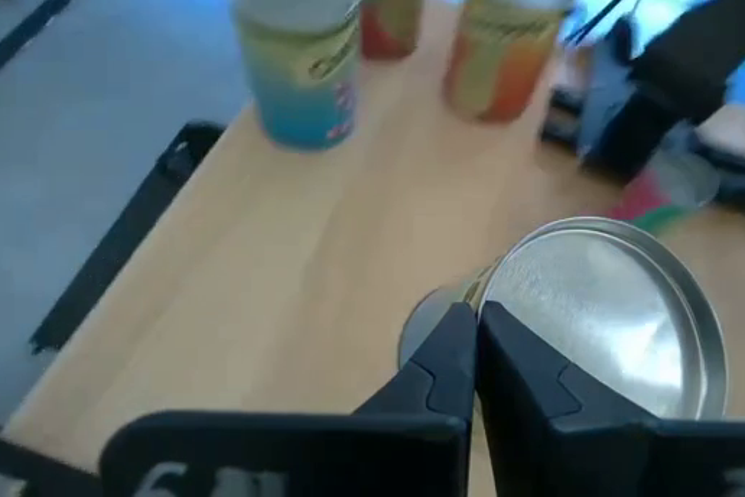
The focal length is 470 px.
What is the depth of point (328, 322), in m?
0.259
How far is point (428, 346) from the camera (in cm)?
8.1
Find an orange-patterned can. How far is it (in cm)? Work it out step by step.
Position in the image: (507, 28)
Opposite edges: (458, 31), (546, 60)
Size in pixels = sqrt((546 - 458)**2 + (60 - 31)**2) = 93 px
Actual size ~ 6.0 cm
Depth = focal length * actual size / size in pixels = 470 * 6.0 / 93 = 30.3 cm
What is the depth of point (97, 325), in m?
0.237
